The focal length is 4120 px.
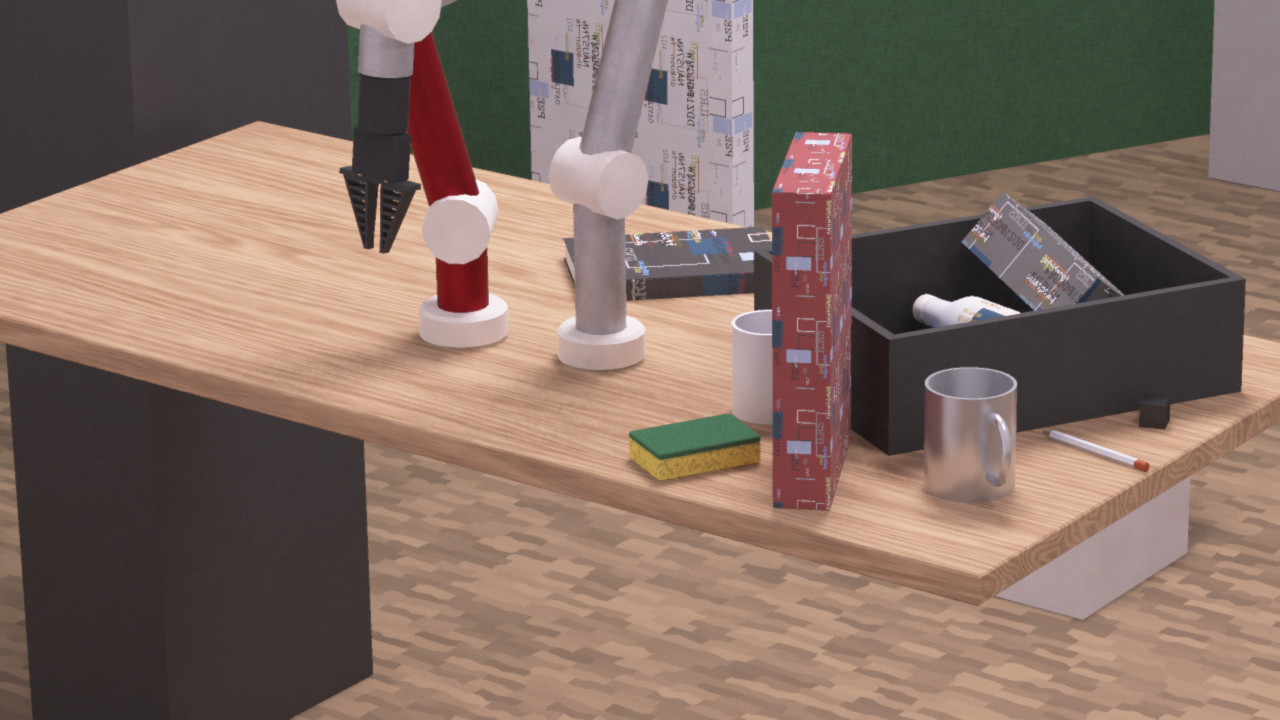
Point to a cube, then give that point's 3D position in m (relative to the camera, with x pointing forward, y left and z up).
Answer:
(1154, 411), at (4.044, -0.506, -0.051)

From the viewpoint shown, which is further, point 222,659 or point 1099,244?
point 222,659

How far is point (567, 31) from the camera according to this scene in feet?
20.968

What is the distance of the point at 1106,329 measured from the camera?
405.2 cm

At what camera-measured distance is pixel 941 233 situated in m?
4.283

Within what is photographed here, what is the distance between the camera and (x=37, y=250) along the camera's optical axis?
4.619 metres

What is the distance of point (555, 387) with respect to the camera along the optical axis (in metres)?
4.184

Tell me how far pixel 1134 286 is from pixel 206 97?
133.5 cm

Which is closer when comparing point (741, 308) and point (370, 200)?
point (370, 200)

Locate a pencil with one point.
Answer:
(1098, 450)

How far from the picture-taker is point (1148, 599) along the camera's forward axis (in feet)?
18.993

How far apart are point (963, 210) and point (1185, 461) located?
347.5 centimetres

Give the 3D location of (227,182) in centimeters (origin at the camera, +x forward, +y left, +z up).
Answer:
(484.6, 48.6, 20.9)

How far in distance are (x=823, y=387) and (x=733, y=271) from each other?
0.637 metres

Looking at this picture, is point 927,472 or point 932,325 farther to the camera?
point 932,325

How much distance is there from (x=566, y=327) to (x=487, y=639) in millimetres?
1508

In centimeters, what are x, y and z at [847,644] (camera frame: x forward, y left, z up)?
(565.9, -28.5, -39.1)

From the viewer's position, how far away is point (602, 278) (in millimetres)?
4205

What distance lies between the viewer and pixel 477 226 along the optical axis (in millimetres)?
4250
